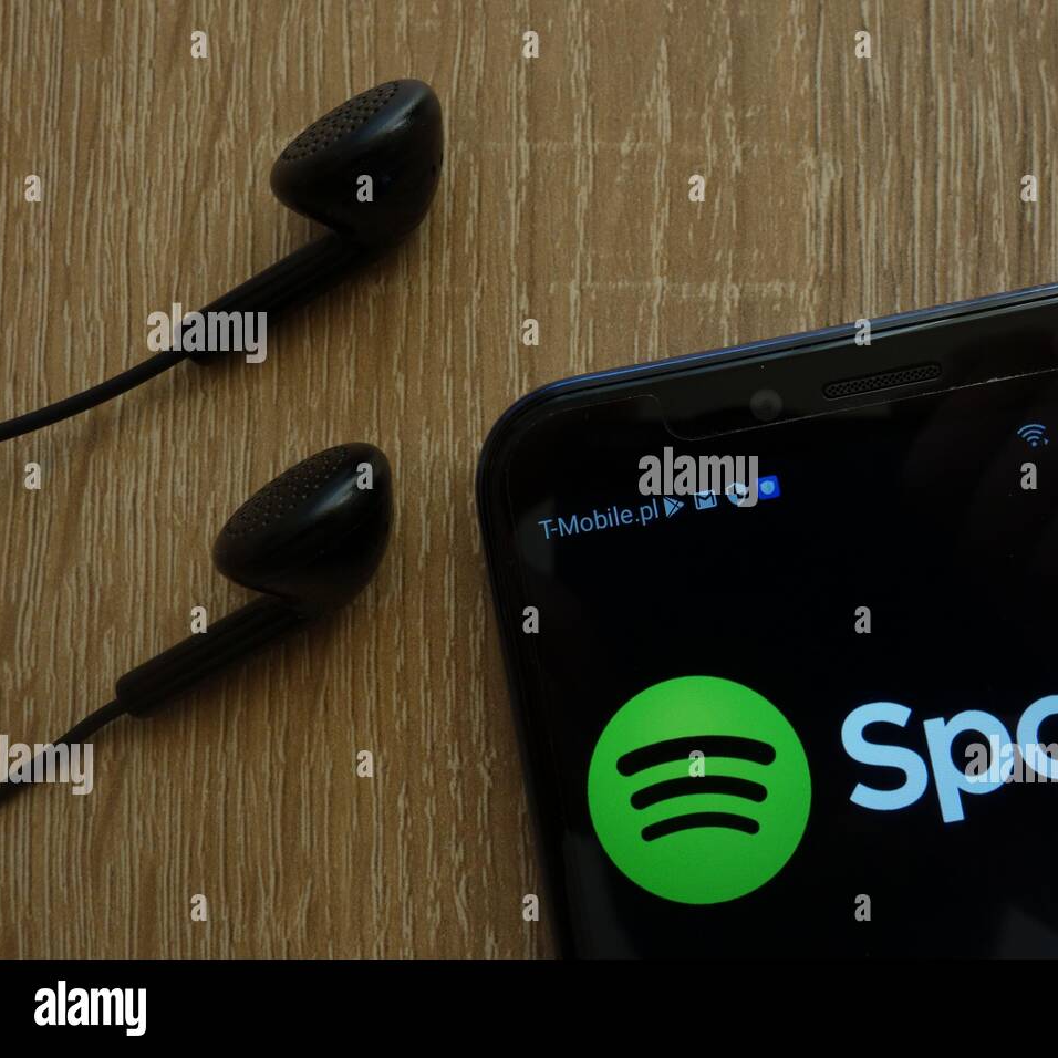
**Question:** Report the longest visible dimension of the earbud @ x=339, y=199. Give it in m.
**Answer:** 0.030 meters

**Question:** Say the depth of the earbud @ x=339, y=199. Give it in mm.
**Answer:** 145 millimeters

